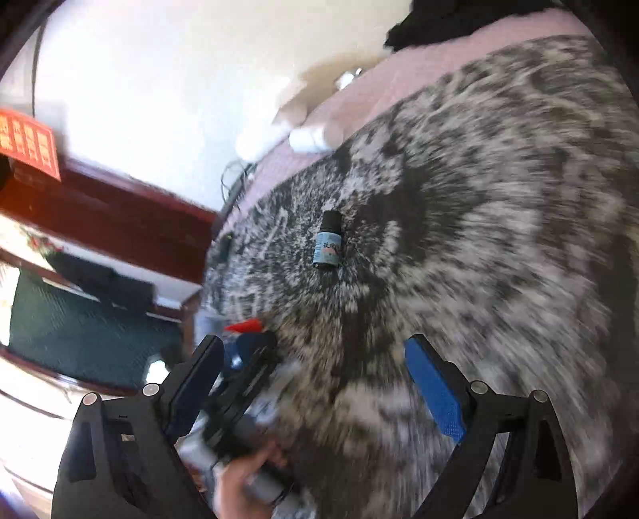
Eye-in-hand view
sensor-to-point (292, 456) distance: 0.199 m
point (167, 391) vs point (260, 361) nearer camera: Point (167, 391)
farther from viewpoint point (475, 401) vs point (290, 270): Point (290, 270)
closest to lens, point (162, 280) or point (379, 349): Point (379, 349)
direct distance point (167, 391)–point (292, 456): 0.201 m
